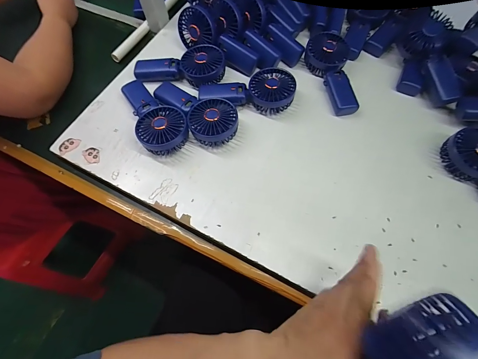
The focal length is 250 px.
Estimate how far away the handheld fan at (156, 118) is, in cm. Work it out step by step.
Endpoints: (140, 81), (164, 155)
Physical size: about 14.3 cm
Size in pixels = sqrt((164 - 140)^2 + (155 - 81)^2) = 78 px
Distance = focal length * physical size / size in pixels = 250 * 14.3 / 78 = 45.8 cm
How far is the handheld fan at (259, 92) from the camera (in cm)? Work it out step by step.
Endpoints: (200, 98), (290, 73)
Physical size: about 18.0 cm
Size in pixels = sqrt((290 - 200)^2 + (98 - 73)^2) = 93 px
Distance = focal length * physical size / size in pixels = 250 * 18.0 / 93 = 48.4 cm
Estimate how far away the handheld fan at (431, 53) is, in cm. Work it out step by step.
Endpoints: (431, 11), (442, 107)
Physical size: about 18.1 cm
Size in pixels = sqrt((442 - 431)^2 + (107 - 11)^2) = 97 px
Distance = focal length * physical size / size in pixels = 250 * 18.1 / 97 = 46.6 cm
